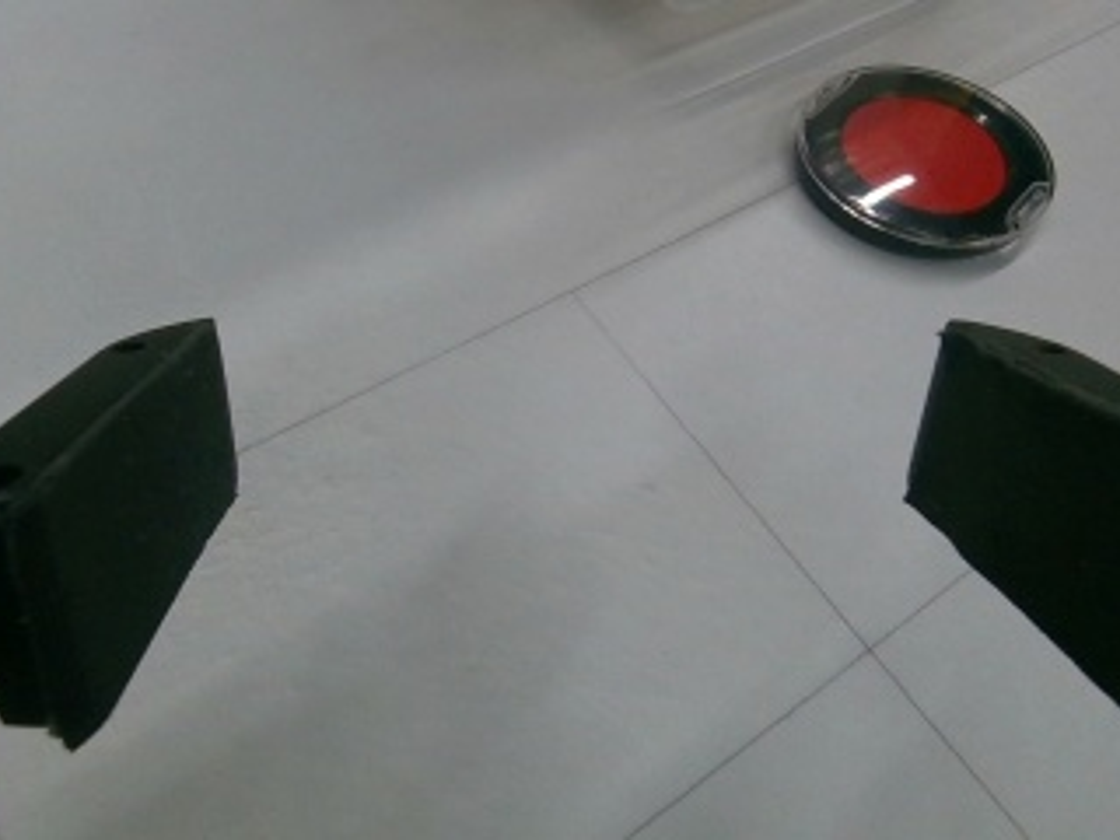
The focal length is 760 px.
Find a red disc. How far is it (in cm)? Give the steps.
Location: (925, 152)
Edge pixels: (843, 128), (1003, 181)
Apparent span = sqrt((1003 - 843)^2 + (181 - 128)^2) = 169 px
Real span ≈ 4.0 cm
Depth = focal length * real span / apparent span = 760 * 4.0 / 169 = 18.0 cm
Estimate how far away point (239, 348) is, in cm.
15.8
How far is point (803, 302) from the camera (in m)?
0.170
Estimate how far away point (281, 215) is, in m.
0.176
